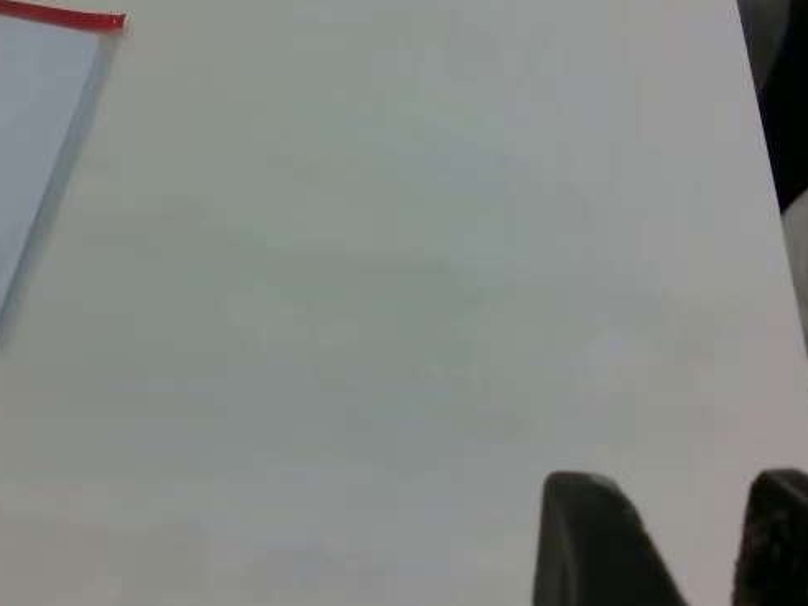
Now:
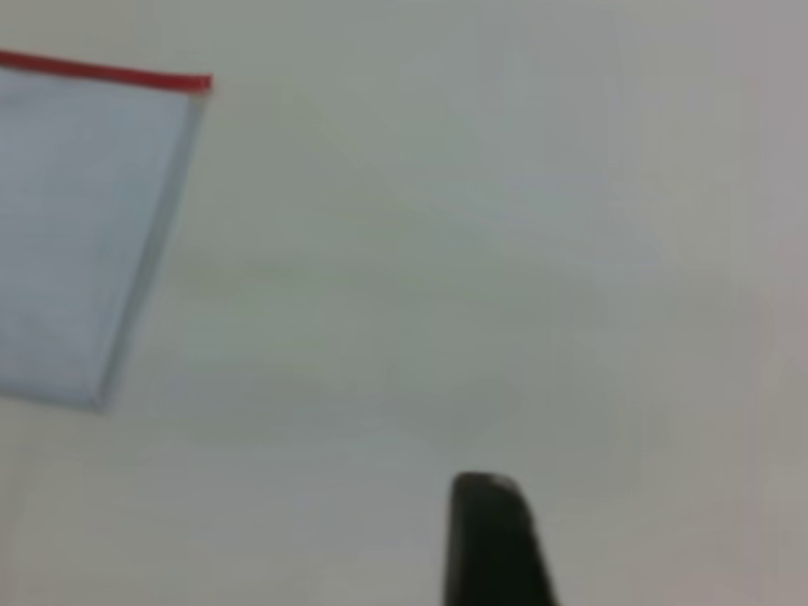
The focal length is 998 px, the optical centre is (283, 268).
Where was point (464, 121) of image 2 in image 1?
[380, 76]
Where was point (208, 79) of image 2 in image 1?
[121, 20]
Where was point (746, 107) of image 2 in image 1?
[654, 77]
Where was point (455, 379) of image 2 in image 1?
[359, 330]
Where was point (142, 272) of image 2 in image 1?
[43, 213]
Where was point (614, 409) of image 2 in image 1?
[514, 363]
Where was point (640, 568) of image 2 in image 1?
[533, 518]
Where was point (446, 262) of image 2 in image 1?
[356, 215]
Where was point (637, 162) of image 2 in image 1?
[547, 125]
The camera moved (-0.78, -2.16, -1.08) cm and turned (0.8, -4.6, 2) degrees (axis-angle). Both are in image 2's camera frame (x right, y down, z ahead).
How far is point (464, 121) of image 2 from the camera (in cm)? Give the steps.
Same point in image 1: (380, 76)
Lens distortion: small
Corrected for the turn = (380, 76) rotated by (-0.8, 4.6, -2) degrees = (455, 84)
Shift in y = 84 - 121 = -37 px
Pixels from centre = 84 - 268 = -184 px
Depth = (focal length * move down - pixels from centre * move ahead) / shift = (998 * (-2.16) - (-184) * (-1.08)) / (-37) = (-2155.68 - 198.72) / (-37) = -2354.4 / (-37) = 63.6 cm
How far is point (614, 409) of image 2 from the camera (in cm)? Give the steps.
Same point in image 1: (514, 363)
Lens distortion: small
Corrected for the turn = (514, 363) rotated by (-0.8, 4.6, -2) degrees = (604, 370)
Shift in y = 370 - 409 = -39 px
Pixels from centre = 370 - 268 = 102 px
Depth = (focal length * move down - pixels from centre * move ahead) / shift = (998 * (-2.16) - 102 * (-1.08)) / (-39) = (-2155.68 - (-110.16)) / (-39) = -2045.52 / (-39) = 52.4 cm
